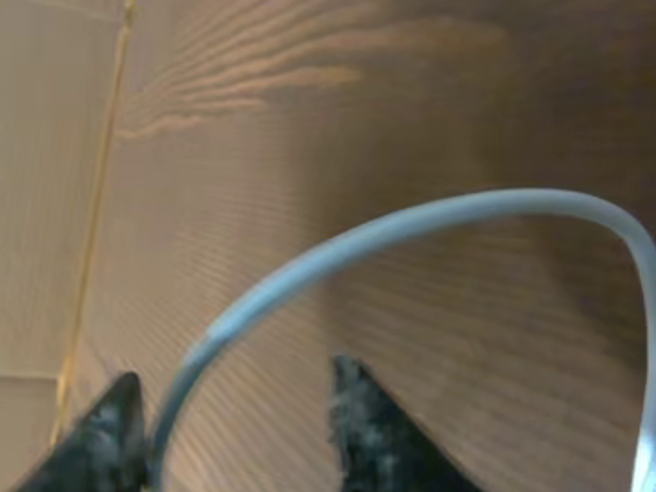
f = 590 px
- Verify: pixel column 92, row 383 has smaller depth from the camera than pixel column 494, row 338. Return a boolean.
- False
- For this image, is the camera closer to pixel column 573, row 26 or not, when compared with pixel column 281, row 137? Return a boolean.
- True
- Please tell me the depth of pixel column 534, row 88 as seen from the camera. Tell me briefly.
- Maybe 0.142 meters.
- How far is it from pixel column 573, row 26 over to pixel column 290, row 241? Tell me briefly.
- About 0.123 meters.
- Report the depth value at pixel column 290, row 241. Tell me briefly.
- About 0.228 meters from the camera.
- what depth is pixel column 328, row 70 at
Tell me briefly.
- About 0.220 meters.
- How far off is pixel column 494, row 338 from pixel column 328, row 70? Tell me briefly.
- Estimated: 0.121 meters.
